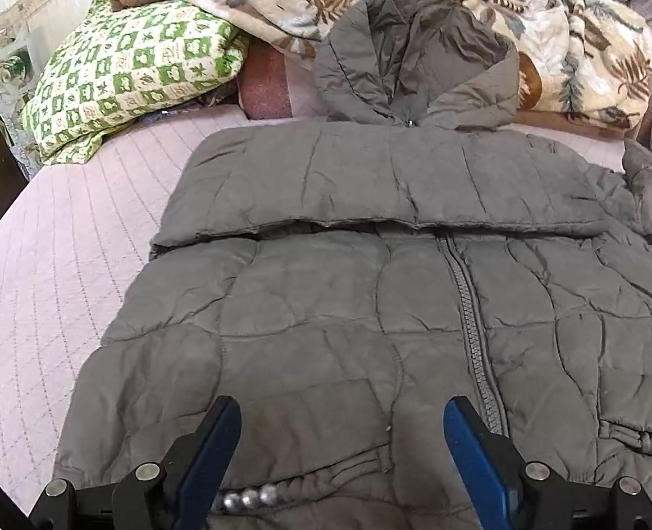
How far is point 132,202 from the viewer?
15.34 inches

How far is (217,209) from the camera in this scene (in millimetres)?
258

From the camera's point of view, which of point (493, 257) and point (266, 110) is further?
point (266, 110)

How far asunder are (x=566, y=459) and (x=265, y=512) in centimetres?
14.9

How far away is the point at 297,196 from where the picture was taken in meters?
0.248

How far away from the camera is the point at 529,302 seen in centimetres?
19.6

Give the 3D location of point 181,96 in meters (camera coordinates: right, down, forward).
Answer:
(-0.246, -0.293, 0.505)

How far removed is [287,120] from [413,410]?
53.6 centimetres

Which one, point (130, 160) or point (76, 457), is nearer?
point (76, 457)

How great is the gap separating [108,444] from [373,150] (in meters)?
0.279

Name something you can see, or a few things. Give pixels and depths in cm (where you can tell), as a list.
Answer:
- grey puffer coat [423, 328]: 19.0 cm
- pink quilted bed [36, 293]

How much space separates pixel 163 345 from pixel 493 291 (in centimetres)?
21.4

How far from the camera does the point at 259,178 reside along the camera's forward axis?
0.895 ft

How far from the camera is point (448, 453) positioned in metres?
0.132

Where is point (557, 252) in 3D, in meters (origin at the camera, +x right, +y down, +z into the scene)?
(0.182, -0.016, 0.230)

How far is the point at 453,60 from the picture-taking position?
0.435 metres

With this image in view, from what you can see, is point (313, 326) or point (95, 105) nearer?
point (313, 326)

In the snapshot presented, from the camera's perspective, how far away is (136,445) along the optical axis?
149 mm
